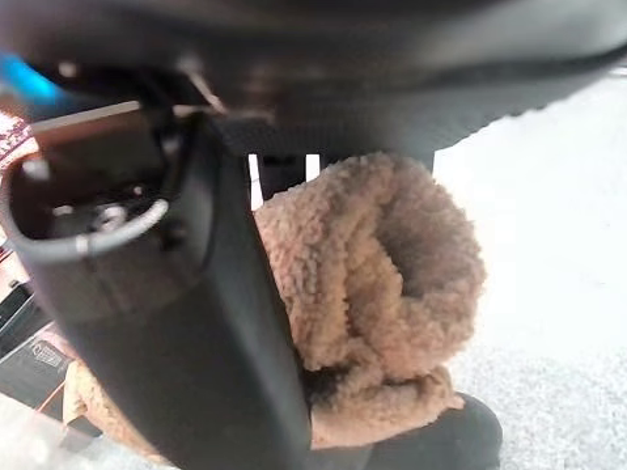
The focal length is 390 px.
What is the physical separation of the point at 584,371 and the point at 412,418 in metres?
0.469

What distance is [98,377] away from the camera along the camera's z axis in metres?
0.070

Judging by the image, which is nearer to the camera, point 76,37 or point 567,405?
point 76,37

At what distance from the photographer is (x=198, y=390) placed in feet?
0.243

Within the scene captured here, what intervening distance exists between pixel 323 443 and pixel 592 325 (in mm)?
508

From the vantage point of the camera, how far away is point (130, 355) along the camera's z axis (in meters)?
0.066

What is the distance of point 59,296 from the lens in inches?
2.35

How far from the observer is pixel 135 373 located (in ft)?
0.227

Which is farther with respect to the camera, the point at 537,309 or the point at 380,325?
the point at 537,309

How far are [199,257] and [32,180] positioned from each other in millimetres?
27

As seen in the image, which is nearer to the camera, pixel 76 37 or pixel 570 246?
pixel 76 37

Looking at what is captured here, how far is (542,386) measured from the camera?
17.86 inches

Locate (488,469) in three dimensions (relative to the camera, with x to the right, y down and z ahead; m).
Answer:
(0.190, 0.256, 0.422)

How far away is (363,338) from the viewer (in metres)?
0.081

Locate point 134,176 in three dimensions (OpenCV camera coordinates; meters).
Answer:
(-0.028, -0.009, 0.061)

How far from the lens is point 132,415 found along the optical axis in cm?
7.5

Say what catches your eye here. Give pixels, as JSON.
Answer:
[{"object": "cloth", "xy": [372, 289]}]

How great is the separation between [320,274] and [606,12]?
5.8cm
